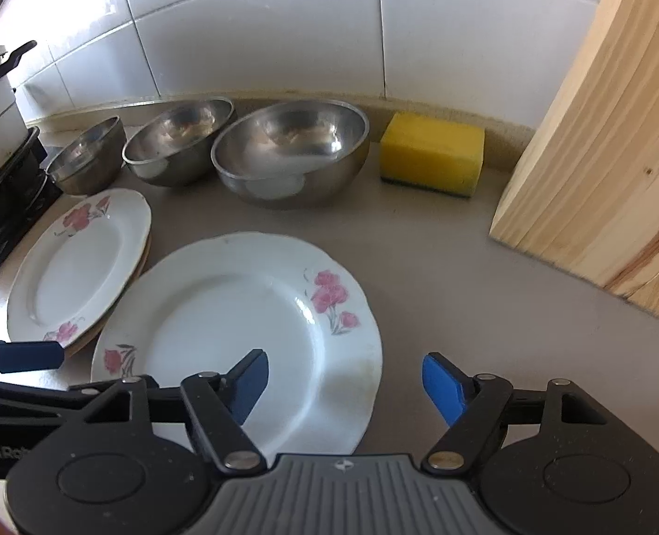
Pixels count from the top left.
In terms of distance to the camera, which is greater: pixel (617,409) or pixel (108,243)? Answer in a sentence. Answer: In terms of distance to the camera, between pixel (617,409) and pixel (108,243) the larger belongs to pixel (108,243).
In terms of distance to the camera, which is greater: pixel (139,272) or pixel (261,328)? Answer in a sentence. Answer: In terms of distance to the camera, between pixel (139,272) and pixel (261,328) the larger belongs to pixel (139,272).
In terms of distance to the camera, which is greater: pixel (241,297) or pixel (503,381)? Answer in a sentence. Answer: In terms of distance to the camera, between pixel (241,297) and pixel (503,381) the larger belongs to pixel (241,297).
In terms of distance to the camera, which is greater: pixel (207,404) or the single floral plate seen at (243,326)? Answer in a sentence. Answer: In terms of distance to the camera, between pixel (207,404) and the single floral plate seen at (243,326) the larger belongs to the single floral plate seen at (243,326).
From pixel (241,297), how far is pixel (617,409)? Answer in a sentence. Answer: The straight-line distance between pixel (241,297) and pixel (617,409) is 23.5 centimetres.
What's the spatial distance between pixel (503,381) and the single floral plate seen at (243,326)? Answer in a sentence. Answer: As the crow flies, pixel (503,381) to the single floral plate seen at (243,326) is 14.5 centimetres.
